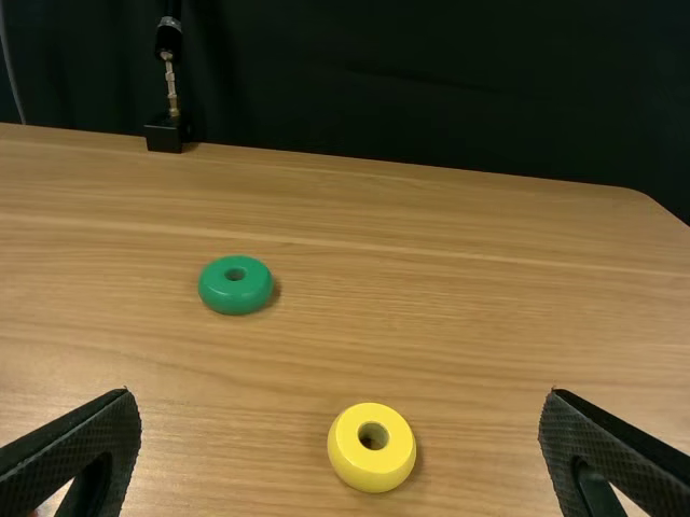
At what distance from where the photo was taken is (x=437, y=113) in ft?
2.197

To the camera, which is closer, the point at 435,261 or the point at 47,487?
the point at 47,487

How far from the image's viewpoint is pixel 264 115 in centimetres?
69.5

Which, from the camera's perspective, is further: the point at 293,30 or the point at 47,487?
the point at 293,30

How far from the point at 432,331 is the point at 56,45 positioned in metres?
0.718

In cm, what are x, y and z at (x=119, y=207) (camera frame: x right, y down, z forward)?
(-22.8, -5.5, 43.3)

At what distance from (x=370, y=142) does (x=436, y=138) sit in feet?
0.356

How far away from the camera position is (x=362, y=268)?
15.25 inches

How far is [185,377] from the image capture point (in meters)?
0.271

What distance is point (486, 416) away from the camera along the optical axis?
270 mm

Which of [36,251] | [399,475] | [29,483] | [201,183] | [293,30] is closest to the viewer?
[29,483]

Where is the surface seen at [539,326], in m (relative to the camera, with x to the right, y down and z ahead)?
(0.167, 0.055, 0.346)

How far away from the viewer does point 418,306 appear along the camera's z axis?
35.1cm

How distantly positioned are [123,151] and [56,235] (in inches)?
8.00

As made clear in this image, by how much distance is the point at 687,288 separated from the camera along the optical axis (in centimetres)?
41.4

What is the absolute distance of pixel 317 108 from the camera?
2.236 ft

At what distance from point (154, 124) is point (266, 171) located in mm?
165

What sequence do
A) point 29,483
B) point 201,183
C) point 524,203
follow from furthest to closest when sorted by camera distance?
1. point 524,203
2. point 201,183
3. point 29,483

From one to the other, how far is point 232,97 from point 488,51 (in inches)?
15.96

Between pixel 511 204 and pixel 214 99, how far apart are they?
0.493 m

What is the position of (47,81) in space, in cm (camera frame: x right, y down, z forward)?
(-47.3, -29.3, 67.5)

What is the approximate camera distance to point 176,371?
0.899ft

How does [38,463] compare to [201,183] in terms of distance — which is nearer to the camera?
[38,463]
